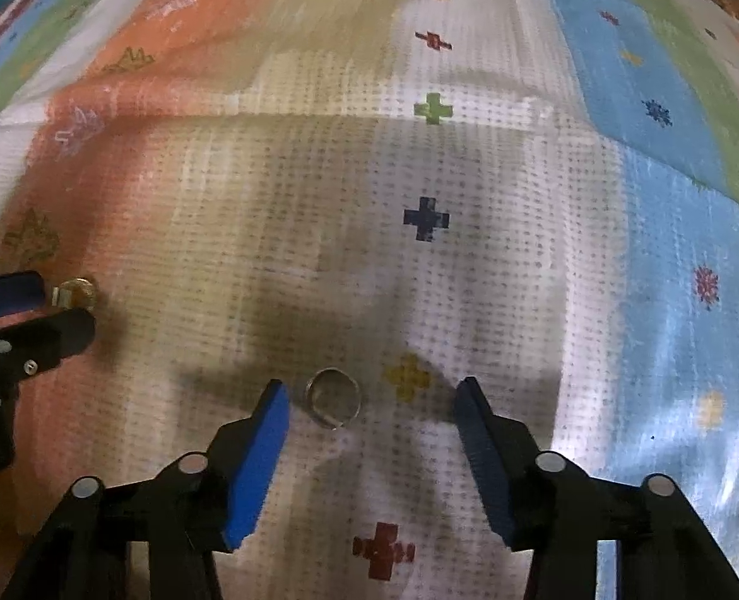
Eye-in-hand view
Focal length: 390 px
Please compute the straight-line distance between the spot at (251, 66) and the spot at (238, 361). I need it in cm. 14.4 cm
Seen from the camera, which is farther off, the spot at (182, 267) or the spot at (251, 66)? The spot at (251, 66)
What distance separates the spot at (451, 595) from the camera, in cm? 9.6 cm
which one is more distant the spot at (366, 31) or the spot at (653, 267) The spot at (366, 31)
What's the distance to the spot at (431, 589) from the camera position, in cm? 9.8 cm
For this image, determine the depth of the spot at (238, 361). I need it in cm. 12.6 cm
how far is the spot at (451, 595) from the spot at (182, 267) in real life
I need it in cm. 15.0 cm
Measure the straight-line distance from the spot at (653, 267) to the spot at (366, 31). I need it in cm. 18.1 cm
